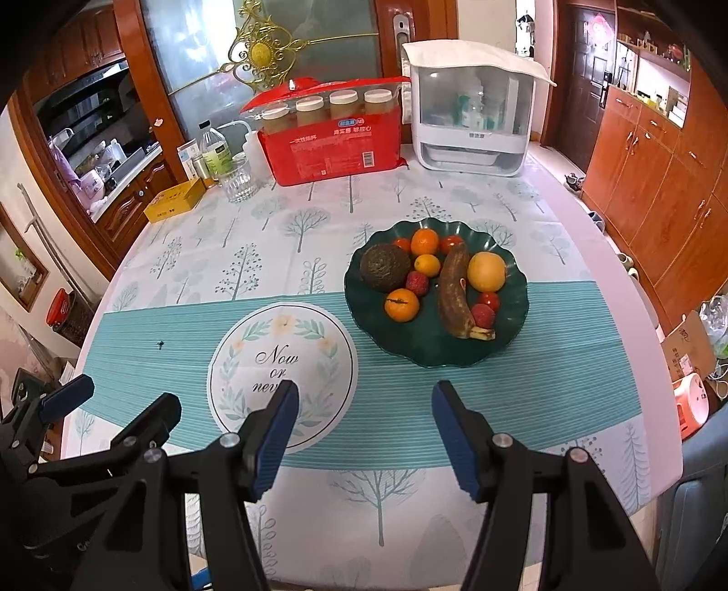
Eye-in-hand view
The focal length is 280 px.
Would the dark avocado slide through a gap that the green fruit plate near <421, 339> only barely fits through?
A: no
B: yes
=> B
Which image half, right or left, should the arm drop a lid in so it is on the other side from the yellow fruit near <486, 269>?
A: right
B: left
=> B
If someone wrote a plus sign in front of their answer for the length of the dark avocado minus the length of the green fruit plate near <421, 339>, did they err?
A: no
B: yes
=> B
